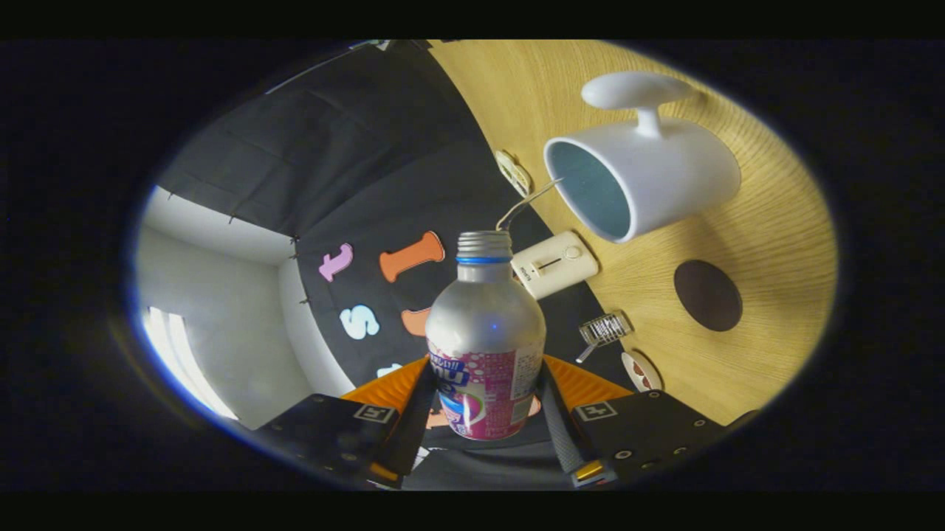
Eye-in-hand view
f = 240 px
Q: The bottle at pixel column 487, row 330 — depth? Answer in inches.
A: 4 in
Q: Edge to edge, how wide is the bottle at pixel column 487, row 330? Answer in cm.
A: 6 cm
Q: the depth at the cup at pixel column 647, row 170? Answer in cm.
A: 7 cm
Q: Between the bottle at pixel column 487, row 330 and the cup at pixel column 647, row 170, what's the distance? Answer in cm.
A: 10 cm
